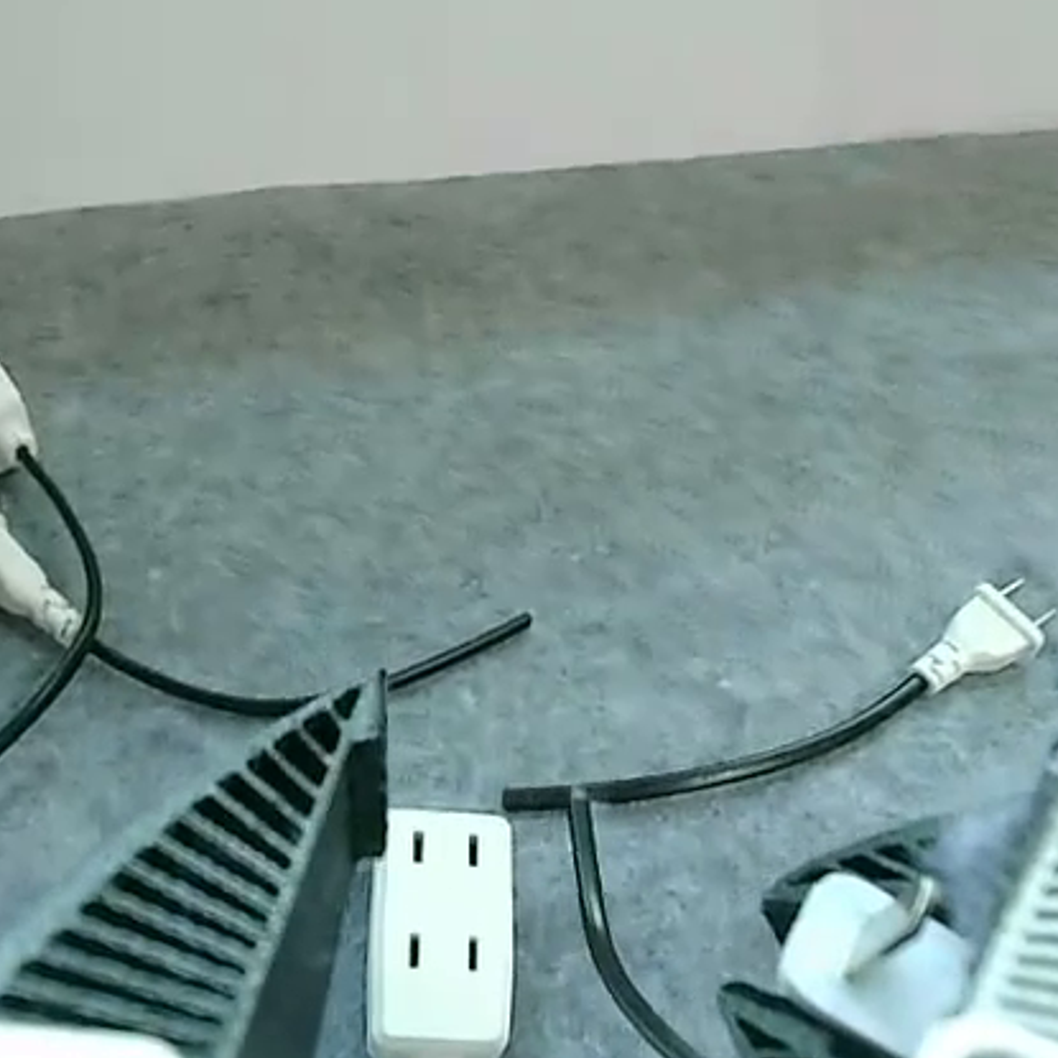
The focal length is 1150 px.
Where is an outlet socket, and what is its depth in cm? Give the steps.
Pixel: (439, 921)
Edges: (365, 972), (513, 972)
Apparent span = 513 - 365 = 148 px
Actual span ≈ 3.2 cm
Depth = focal length · actual span / apparent span = 1150 · 3.2 / 148 = 24.9 cm
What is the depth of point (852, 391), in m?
0.403
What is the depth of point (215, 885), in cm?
9.2
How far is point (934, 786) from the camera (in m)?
0.308
